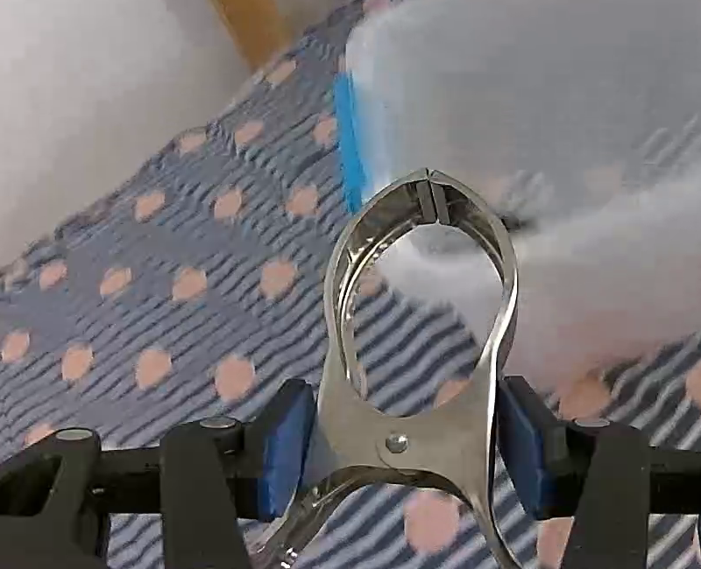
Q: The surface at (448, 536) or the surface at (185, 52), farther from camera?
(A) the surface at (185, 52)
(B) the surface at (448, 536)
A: (A)
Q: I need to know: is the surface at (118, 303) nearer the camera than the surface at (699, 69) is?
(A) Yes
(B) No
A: (B)
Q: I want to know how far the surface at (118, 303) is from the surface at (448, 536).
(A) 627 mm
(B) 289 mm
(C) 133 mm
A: (B)
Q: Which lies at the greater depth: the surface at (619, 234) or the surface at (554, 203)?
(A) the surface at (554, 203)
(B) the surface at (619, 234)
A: (A)
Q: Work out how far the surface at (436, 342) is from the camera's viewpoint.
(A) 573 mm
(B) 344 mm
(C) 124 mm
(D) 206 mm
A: (B)
